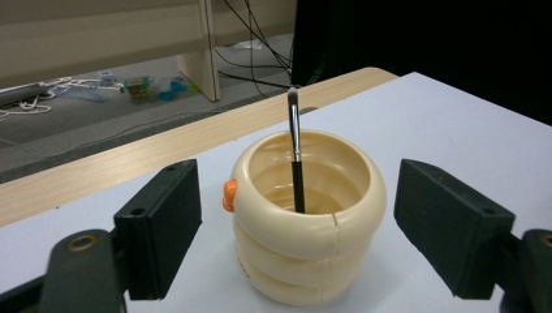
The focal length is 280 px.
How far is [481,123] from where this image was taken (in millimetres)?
415

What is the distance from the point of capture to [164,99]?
174.7 cm

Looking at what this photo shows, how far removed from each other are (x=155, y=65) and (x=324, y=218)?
228.0 centimetres

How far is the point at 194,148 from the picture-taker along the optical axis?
385mm

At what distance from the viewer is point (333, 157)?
0.220 meters

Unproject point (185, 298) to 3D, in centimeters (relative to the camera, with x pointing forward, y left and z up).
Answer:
(21.3, 6.9, -10.7)

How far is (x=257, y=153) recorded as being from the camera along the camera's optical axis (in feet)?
0.656

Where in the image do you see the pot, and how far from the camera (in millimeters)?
(307, 218), 152 millimeters

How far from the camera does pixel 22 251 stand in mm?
238

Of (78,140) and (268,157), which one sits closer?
(268,157)

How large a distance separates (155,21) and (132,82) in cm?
57.5

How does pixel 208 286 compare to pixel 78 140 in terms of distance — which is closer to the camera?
pixel 208 286

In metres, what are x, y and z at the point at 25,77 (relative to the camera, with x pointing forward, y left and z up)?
(1.143, 1.022, 0.322)

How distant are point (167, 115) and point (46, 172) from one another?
1.346 meters

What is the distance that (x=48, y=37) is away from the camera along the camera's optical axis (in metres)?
1.115

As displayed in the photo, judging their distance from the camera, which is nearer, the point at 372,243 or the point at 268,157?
the point at 268,157

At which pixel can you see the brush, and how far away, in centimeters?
[296, 157], 20.5 centimeters

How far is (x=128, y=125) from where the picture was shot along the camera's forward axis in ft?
5.018

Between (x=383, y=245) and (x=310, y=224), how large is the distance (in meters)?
0.138

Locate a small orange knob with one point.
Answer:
(229, 194)
